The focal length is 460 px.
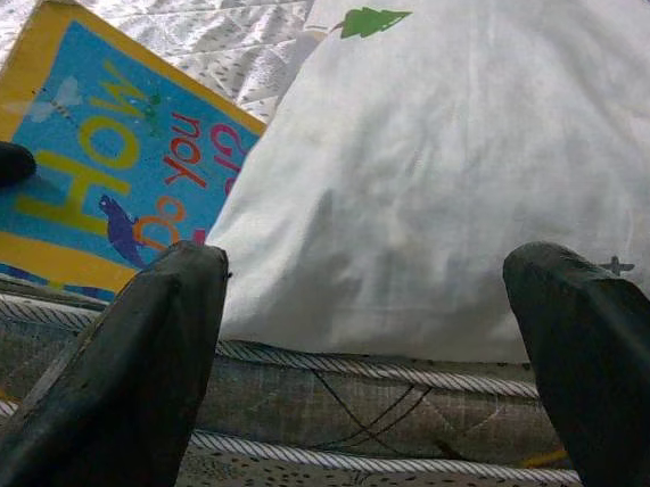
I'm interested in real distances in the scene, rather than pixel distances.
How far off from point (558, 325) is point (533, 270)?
13 millimetres

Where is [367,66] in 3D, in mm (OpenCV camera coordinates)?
(24, -102, 263)

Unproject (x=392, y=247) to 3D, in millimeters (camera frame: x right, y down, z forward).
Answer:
(34, 2, 235)

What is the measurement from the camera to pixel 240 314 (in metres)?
0.233

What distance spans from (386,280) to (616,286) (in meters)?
0.170

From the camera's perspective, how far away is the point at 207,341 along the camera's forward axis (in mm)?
89

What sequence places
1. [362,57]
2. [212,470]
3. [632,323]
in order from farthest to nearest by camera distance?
[212,470]
[362,57]
[632,323]

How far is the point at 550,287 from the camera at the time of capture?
0.272 feet

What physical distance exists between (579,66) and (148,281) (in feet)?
0.863

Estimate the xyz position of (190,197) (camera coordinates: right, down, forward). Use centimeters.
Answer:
(-8.0, -2.8, 27.9)

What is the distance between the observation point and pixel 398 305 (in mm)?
246

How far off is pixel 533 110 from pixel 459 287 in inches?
3.87

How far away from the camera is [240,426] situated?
11.72 inches

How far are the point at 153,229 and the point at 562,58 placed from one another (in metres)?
0.245

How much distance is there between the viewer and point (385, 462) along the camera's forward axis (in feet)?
1.025

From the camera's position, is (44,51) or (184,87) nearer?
(44,51)

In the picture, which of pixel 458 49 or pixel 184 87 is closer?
pixel 458 49

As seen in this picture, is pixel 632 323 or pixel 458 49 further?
pixel 458 49

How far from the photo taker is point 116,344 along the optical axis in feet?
0.202

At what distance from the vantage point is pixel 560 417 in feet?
0.268

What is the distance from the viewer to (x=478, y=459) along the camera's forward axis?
319mm

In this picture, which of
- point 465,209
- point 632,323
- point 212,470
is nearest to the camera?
point 632,323

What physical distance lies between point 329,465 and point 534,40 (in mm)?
289
